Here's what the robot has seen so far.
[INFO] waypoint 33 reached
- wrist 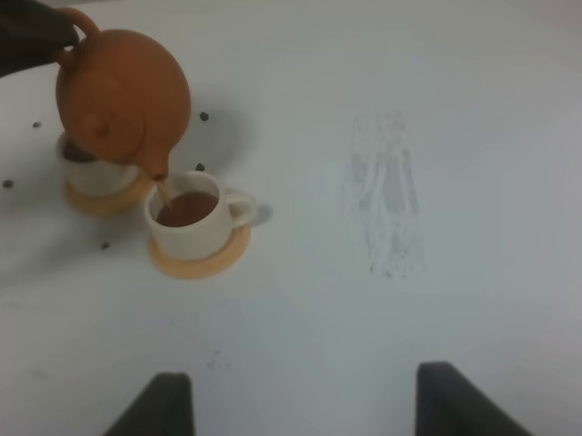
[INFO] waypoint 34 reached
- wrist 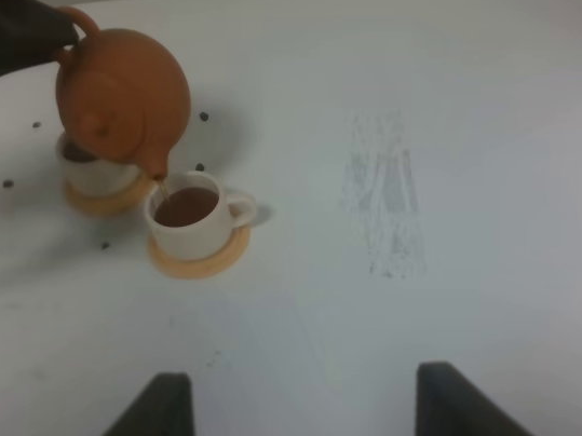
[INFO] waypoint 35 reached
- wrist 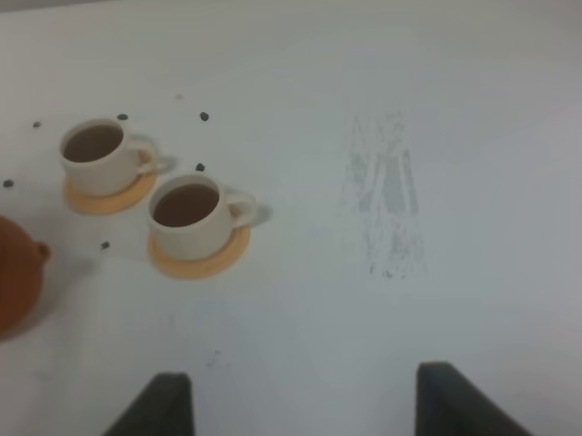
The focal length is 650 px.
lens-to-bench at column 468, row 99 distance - 54 centimeters
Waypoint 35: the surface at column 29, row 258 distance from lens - 40 centimeters
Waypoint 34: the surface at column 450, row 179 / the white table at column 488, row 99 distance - 10 centimeters
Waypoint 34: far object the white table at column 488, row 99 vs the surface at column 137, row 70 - the white table at column 488, row 99
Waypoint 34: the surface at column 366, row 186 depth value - 48 centimeters
